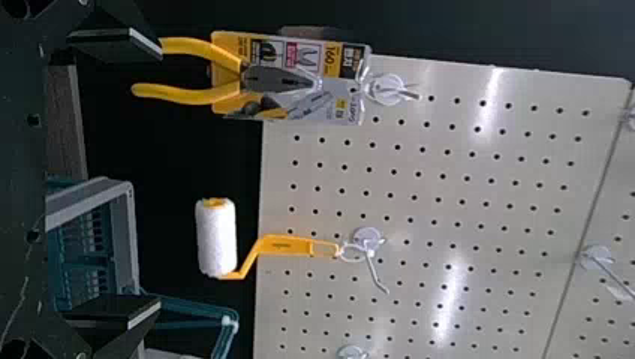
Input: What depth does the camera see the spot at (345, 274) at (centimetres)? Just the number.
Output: 41.5
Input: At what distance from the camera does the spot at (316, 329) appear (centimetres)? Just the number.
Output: 43.7
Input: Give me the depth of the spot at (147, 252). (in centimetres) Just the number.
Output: 43.8
